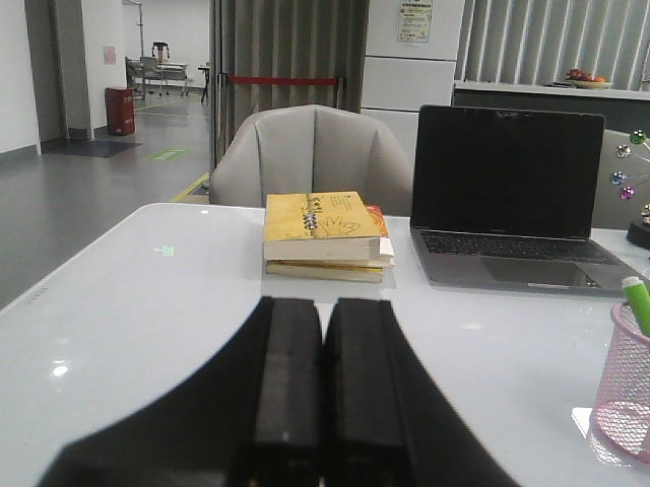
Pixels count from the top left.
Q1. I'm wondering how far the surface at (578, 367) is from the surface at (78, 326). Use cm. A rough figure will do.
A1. Estimated: 50 cm.

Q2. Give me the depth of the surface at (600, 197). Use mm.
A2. 1005 mm or so.

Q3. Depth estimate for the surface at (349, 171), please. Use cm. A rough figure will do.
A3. 119 cm from the camera.

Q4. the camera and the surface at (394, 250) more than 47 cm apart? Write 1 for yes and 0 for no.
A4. 1

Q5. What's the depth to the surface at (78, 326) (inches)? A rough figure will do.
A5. 20 in from the camera.

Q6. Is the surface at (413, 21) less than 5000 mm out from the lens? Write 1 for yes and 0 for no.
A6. 1

